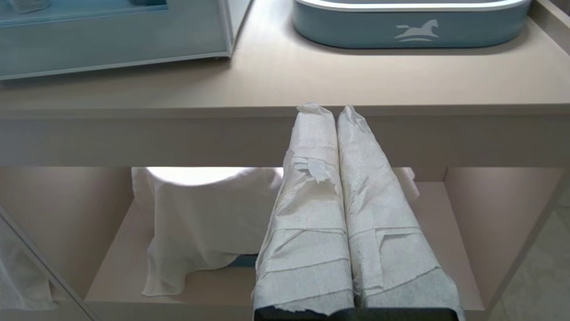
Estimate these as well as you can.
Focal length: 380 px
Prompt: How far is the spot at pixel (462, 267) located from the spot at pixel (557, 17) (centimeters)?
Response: about 52.9 centimeters

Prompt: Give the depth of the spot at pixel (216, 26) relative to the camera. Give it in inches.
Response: about 18.3 inches

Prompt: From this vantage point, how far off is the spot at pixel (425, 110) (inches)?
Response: about 16.3 inches

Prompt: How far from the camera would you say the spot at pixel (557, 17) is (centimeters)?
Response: about 48.9 centimeters

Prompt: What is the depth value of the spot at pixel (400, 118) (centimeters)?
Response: about 42.6 centimeters

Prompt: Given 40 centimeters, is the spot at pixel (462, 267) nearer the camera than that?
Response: nope

